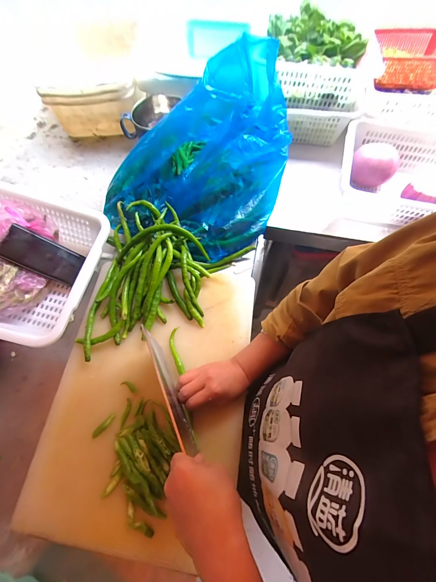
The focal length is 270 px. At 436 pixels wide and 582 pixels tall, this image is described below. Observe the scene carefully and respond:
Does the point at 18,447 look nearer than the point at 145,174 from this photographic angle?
Yes

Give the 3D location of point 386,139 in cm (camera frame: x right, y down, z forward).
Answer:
(41.0, -36.7, 67.8)

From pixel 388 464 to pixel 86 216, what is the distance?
0.607m

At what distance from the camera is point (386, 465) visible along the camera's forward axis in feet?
0.570

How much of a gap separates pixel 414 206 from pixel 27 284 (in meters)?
0.815

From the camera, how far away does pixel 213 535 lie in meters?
0.238

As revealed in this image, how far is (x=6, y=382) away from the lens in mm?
524

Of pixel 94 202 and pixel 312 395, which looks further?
pixel 94 202

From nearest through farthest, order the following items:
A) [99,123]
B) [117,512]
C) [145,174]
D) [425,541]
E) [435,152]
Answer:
[425,541]
[117,512]
[145,174]
[435,152]
[99,123]

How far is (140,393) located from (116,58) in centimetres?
124.3

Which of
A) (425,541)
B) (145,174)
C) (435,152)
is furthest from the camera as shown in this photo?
(435,152)

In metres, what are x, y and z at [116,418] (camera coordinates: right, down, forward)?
(-0.179, 0.224, 0.466)

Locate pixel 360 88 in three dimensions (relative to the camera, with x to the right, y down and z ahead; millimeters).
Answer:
(359, -513, 705)

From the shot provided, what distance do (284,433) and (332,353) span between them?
0.103 metres

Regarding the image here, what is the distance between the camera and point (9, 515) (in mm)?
425

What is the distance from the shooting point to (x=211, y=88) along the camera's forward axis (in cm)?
50.8

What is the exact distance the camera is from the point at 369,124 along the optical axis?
2.245ft

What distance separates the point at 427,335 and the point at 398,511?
107 millimetres

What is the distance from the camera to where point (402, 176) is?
2.446ft

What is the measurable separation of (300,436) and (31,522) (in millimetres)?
451

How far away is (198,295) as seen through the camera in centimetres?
55.0

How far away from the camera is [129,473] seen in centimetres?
41.5

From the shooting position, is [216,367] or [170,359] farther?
[170,359]
